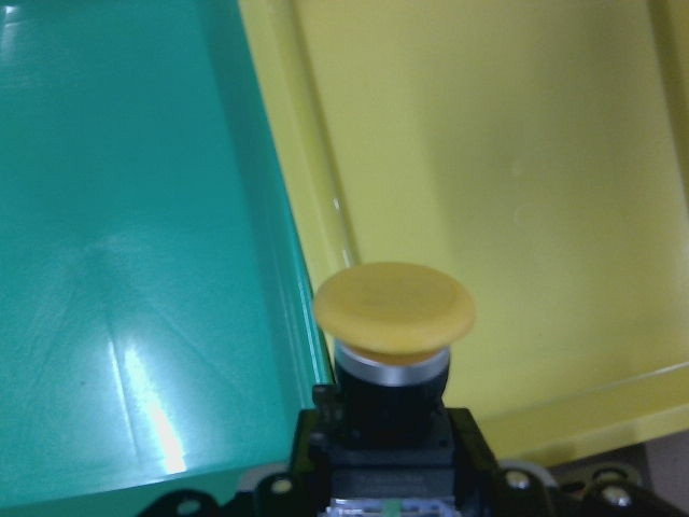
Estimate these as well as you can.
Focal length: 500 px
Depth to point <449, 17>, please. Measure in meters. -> about 0.284 meters
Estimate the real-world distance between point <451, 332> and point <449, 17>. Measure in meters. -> about 0.222 meters
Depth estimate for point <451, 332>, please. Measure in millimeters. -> about 129 millimeters
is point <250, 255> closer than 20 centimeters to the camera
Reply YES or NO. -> NO
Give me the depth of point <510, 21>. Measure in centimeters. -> about 28.5 centimeters
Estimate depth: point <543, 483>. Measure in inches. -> about 4.4 inches
